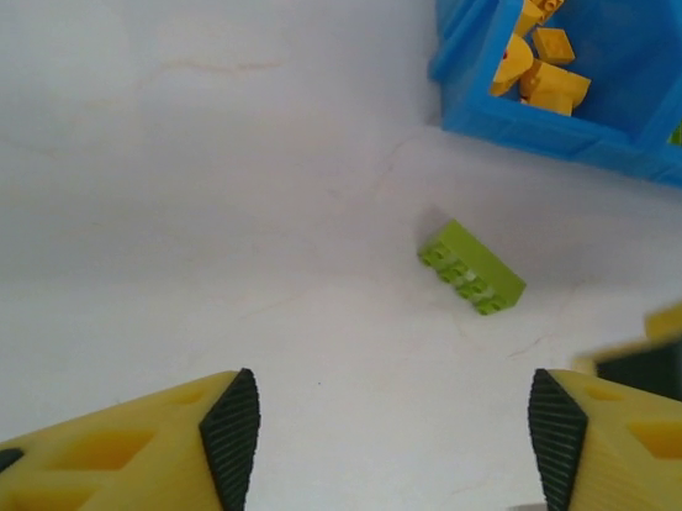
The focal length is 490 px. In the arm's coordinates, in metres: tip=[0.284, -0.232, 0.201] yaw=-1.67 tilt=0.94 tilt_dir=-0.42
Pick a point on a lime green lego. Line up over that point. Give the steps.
Lime green lego: at (460, 258)
Where the gripper would land: (254, 418)
Gap right in the picture ≈ 0.110 m
Gap up in the picture ≈ 0.090 m
Picture right, in the arm's axes = (cos(yaw), sin(yaw)) = (cos(-1.67), sin(-1.67)) = (-0.099, -0.995)
Picture up, in the arm's axes = (-sin(yaw), cos(yaw)) = (0.995, -0.099)
Move = gap right * picture right + gap up * picture up = 0.110 * (-0.099, -0.995) + 0.090 * (0.995, -0.099) = (0.079, -0.118) m
Target = tip + move = (0.284, -0.232) + (0.079, -0.118) = (0.363, -0.350) m
Length of the move = sqrt(0.079^2 + (-0.118)^2) = 0.142 m
Lined up to begin with (within 0.02 m)? 0.142 >= 0.02, so no
